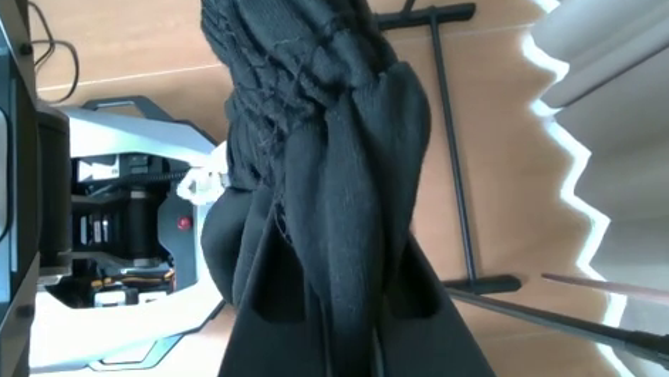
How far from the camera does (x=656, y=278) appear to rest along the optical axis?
3.472 ft

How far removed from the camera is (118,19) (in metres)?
1.33

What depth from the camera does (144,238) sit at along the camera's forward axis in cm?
98.6

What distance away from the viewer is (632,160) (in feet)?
3.52

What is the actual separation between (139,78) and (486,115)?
0.98 meters

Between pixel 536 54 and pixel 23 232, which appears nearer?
pixel 23 232

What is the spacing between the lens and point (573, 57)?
3.877ft

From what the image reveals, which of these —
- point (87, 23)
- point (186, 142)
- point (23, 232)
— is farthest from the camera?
point (87, 23)

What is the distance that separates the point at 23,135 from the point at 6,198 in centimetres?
5.6

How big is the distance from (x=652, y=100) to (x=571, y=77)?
25.7 centimetres

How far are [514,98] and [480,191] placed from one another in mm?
256

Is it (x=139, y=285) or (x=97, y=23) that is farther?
(x=97, y=23)

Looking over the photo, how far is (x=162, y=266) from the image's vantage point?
3.292 feet

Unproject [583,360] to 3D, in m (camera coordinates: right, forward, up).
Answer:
(0.606, 1.164, -0.422)

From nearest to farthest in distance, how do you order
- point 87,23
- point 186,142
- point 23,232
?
point 23,232 → point 186,142 → point 87,23

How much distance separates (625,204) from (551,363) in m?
0.42

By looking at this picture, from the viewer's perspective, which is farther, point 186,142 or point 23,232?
point 186,142

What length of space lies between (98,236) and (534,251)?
3.426 feet

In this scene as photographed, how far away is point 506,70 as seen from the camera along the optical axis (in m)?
1.23

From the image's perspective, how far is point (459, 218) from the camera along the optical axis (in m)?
1.19

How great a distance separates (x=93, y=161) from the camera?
1.01 m

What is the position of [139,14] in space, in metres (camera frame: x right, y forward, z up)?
(-0.581, 1.329, 0.518)

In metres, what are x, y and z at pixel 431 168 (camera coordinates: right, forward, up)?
(0.244, 1.202, 0.050)
